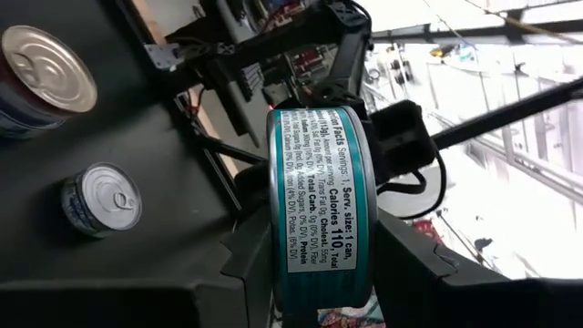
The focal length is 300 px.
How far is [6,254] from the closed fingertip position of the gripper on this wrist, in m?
0.30

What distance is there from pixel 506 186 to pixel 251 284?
4.02 m

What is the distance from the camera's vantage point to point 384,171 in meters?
0.25

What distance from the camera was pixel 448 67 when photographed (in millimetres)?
3640

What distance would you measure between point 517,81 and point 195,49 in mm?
3280

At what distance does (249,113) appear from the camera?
3.330ft

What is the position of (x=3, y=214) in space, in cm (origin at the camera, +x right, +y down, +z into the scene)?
(-26.1, 4.3, 26.2)

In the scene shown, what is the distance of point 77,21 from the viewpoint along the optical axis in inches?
17.77

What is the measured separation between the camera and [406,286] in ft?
0.23

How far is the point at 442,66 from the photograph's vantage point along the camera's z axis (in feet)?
12.25

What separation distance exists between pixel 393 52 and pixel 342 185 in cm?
456.6

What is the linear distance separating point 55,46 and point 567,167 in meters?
3.48

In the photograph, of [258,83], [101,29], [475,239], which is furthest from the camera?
[475,239]

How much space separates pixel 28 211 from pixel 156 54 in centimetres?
43.2

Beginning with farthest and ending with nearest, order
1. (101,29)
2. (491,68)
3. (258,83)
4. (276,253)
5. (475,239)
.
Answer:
1. (475,239)
2. (491,68)
3. (258,83)
4. (101,29)
5. (276,253)

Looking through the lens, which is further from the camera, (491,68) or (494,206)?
(494,206)

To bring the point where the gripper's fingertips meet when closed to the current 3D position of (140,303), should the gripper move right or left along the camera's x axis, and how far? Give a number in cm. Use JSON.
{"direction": "left", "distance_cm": 2.8}

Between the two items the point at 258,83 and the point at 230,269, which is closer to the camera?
the point at 230,269

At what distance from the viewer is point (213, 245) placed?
0.59 meters

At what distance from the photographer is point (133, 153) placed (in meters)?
0.46

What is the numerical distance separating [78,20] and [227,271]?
566 millimetres

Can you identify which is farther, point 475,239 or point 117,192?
point 475,239

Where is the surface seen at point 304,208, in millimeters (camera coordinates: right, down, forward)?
(3, 12, 88)

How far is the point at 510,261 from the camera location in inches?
138.23

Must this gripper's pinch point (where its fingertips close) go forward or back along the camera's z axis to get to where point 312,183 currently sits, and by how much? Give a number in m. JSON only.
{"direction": "back", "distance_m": 0.019}

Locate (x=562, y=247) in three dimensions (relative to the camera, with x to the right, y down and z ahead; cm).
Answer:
(261.8, 78.8, 284.6)

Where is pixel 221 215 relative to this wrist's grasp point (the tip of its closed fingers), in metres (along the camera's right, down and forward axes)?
(-0.174, 0.092, 0.560)
